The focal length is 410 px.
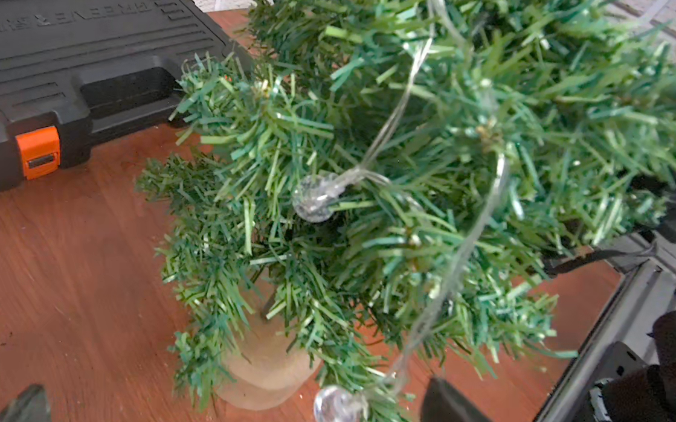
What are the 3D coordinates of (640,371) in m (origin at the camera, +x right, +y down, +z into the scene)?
(0.269, 0.134, 0.474)

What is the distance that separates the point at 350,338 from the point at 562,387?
384mm

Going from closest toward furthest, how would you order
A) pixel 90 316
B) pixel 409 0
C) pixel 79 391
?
pixel 409 0 < pixel 79 391 < pixel 90 316

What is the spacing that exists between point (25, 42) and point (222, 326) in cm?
38.4

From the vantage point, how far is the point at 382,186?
14.8cm

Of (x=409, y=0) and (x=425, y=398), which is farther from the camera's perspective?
(x=409, y=0)

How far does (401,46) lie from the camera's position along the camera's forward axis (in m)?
0.132

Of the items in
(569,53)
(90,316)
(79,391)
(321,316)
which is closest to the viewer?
(569,53)

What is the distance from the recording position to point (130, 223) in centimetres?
37.8

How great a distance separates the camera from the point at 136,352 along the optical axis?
0.322 m

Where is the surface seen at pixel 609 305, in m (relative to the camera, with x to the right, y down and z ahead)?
(0.336, 0.108, 0.642)

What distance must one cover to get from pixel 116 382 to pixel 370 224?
0.268 meters

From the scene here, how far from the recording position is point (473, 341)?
7.79 inches

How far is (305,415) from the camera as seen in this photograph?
0.364 meters

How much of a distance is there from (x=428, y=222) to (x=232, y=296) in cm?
10.2

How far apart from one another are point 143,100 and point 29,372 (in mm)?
283

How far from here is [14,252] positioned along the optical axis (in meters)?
0.312

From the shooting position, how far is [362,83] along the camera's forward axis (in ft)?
0.469

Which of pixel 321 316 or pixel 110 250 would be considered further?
pixel 110 250

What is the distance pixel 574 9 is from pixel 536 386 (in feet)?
1.409

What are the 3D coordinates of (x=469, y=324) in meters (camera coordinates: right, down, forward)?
(0.048, 0.040, 0.182)

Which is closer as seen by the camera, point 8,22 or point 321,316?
point 321,316

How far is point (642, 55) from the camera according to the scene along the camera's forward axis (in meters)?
0.157
